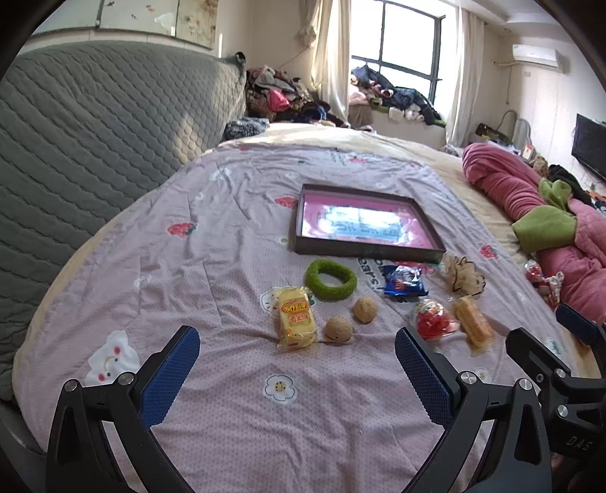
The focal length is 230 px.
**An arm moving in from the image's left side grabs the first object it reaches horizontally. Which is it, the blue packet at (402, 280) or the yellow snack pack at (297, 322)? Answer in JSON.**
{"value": "the yellow snack pack"}

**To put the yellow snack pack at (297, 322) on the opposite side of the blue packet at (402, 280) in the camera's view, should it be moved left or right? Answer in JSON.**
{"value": "right"}

